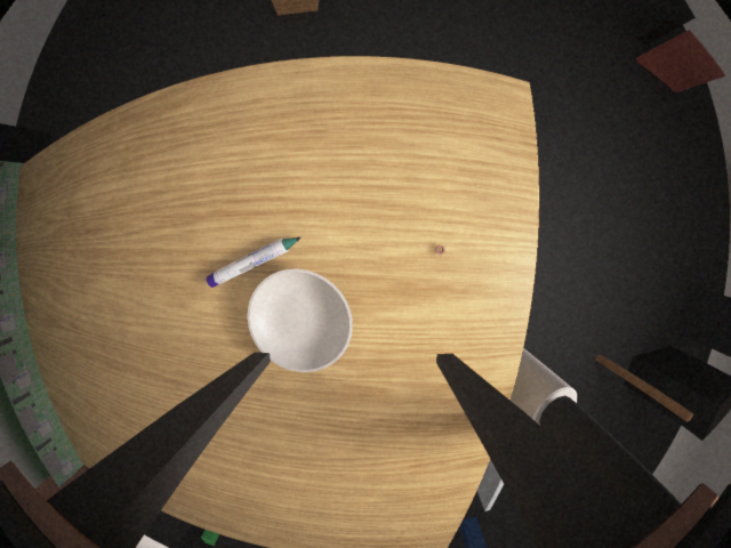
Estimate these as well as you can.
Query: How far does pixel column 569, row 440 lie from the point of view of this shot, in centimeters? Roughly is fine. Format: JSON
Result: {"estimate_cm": 24}
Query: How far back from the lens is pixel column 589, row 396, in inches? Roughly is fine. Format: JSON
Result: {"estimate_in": 53}
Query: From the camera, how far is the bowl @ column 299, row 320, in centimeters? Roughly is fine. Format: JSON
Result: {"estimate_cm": 31}
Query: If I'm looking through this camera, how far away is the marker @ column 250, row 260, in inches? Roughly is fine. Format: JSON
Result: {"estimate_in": 11}
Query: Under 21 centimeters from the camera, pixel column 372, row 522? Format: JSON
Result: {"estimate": false}
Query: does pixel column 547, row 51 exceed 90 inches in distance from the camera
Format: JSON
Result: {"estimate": false}
